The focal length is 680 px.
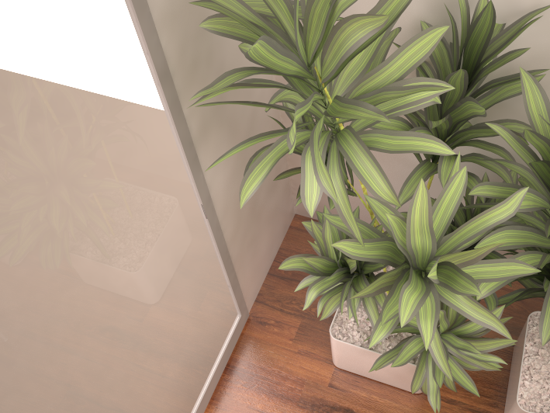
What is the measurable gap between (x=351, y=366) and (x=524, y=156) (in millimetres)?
1348

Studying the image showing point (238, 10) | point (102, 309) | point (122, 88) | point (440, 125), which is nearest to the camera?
point (238, 10)

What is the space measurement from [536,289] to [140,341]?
136 centimetres

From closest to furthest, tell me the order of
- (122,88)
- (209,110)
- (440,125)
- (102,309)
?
(122,88) < (102,309) < (440,125) < (209,110)

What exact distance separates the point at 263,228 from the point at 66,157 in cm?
152

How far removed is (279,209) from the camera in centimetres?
317

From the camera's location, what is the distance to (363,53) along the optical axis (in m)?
1.57

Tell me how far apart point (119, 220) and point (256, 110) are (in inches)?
35.6

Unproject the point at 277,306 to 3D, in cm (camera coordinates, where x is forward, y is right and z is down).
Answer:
(314, 1, 46)

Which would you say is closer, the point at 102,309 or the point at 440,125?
the point at 102,309

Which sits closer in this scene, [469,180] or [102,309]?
[102,309]

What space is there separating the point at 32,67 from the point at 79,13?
0.18 metres

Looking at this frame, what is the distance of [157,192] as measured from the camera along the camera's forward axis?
2.00 meters

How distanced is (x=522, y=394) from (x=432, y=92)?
1.43 m

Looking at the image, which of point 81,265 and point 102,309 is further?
point 102,309

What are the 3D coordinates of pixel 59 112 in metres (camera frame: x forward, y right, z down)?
(1.51, -0.46, -0.20)

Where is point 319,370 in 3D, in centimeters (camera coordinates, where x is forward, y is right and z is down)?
(294, 19, 72)

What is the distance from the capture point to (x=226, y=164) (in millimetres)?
2453

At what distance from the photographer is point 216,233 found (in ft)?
8.15

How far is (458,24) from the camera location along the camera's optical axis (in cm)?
213

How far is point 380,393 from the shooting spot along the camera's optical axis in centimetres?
285

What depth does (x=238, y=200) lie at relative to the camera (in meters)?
2.65

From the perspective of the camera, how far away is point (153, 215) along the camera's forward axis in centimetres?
202
